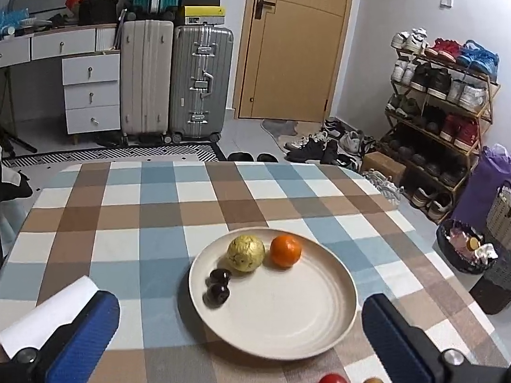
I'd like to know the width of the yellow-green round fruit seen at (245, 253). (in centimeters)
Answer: Approximately 5.6 cm.
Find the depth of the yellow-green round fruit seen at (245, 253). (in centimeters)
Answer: Approximately 41.4 cm.
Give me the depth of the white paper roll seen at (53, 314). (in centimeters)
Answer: Approximately 27.7 cm.
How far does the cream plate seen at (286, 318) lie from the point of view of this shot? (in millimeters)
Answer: Approximately 377 mm.
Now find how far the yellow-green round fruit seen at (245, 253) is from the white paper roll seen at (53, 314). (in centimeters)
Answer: Approximately 27.0 cm.
